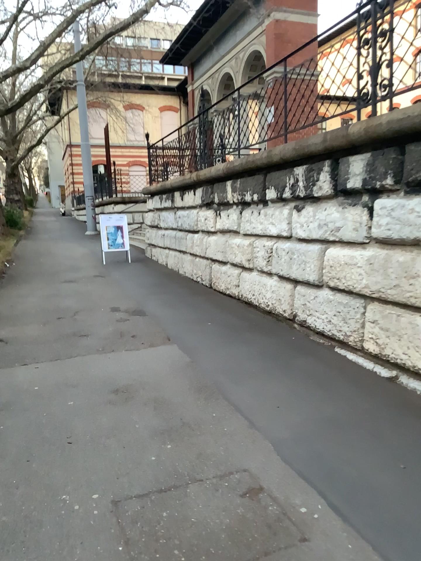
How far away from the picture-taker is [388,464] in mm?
2498

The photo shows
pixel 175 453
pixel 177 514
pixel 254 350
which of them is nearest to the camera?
pixel 177 514

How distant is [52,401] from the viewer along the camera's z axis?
11.2 feet

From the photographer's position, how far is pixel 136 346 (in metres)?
4.68

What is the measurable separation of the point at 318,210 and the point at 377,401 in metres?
2.07

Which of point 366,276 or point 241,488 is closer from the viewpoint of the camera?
point 241,488

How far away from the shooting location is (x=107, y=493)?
7.62 ft

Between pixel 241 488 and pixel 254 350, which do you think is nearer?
pixel 241 488

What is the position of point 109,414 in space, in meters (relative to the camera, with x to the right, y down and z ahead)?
(-0.68, 0.96, 3.19)

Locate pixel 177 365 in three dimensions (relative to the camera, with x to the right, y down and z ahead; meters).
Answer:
(-0.28, 0.81, 4.12)

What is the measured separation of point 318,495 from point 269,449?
1.58ft

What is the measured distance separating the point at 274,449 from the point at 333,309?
6.63 ft

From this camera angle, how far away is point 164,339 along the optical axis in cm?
489

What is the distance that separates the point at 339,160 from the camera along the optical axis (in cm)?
434

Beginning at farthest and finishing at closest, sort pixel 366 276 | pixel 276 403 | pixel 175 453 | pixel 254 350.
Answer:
pixel 254 350, pixel 366 276, pixel 276 403, pixel 175 453

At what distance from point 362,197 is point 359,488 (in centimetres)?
254

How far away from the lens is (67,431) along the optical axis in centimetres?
295

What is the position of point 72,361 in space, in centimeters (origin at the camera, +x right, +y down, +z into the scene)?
(-124, 79, 423)

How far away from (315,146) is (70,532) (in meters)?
3.84

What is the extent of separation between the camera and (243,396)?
11.3ft

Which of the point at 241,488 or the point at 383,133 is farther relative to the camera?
the point at 383,133

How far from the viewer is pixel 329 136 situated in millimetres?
4340

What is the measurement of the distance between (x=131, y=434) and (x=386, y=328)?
2.16 meters
